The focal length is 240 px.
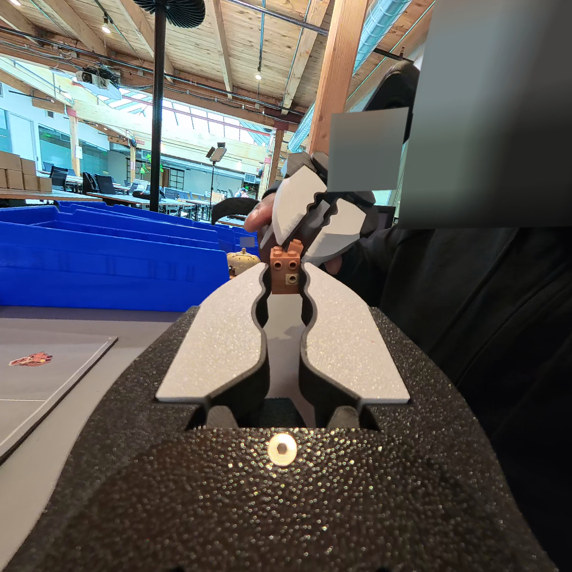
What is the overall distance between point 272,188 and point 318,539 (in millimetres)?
203

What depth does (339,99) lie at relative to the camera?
1.598m

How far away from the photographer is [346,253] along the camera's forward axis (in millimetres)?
352

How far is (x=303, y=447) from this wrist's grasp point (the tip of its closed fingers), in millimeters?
103

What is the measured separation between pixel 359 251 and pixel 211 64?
6.009 metres

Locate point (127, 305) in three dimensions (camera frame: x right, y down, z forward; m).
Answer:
(-0.217, 0.027, 0.329)

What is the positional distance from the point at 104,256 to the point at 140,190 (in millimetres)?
5400

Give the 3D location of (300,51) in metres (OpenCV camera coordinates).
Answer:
(0.205, -3.390, 3.468)

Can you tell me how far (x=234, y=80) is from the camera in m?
5.000

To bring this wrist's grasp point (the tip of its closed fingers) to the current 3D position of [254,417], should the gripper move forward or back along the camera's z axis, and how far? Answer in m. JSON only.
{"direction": "forward", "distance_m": 0.056}

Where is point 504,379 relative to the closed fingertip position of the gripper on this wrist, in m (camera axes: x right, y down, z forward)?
(0.174, 0.085, 0.047)

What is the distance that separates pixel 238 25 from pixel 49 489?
5.233 meters

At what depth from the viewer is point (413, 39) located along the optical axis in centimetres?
287.1

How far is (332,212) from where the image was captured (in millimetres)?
181

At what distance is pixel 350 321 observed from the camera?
8.7cm

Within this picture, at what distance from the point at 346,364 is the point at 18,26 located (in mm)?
7217

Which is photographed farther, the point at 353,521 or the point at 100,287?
the point at 100,287

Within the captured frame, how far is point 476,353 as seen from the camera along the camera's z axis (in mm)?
209

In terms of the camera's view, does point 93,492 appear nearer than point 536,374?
Yes

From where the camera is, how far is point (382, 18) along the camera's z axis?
1.952m

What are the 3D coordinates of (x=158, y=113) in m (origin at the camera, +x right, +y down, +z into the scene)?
(-0.697, -0.948, 1.317)

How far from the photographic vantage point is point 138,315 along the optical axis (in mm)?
326

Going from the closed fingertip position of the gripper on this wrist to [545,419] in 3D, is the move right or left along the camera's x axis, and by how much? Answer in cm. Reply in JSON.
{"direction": "right", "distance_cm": 17.4}

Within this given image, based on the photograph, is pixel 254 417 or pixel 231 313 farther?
pixel 254 417

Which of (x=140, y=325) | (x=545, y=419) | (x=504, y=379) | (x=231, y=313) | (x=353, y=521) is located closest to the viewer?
(x=353, y=521)

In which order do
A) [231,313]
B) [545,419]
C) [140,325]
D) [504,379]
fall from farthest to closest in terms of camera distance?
[140,325] > [504,379] > [545,419] > [231,313]

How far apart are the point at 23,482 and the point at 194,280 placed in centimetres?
23.7
